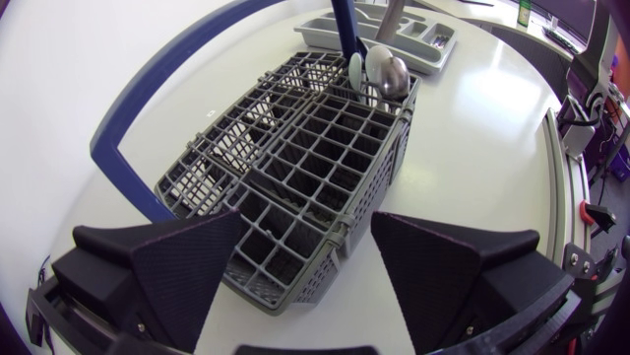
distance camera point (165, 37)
47.8 centimetres
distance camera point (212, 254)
7.7 centimetres
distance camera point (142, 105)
6.9 centimetres
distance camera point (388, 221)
9.2 centimetres
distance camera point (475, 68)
36.1 centimetres
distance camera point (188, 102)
48.2 centimetres
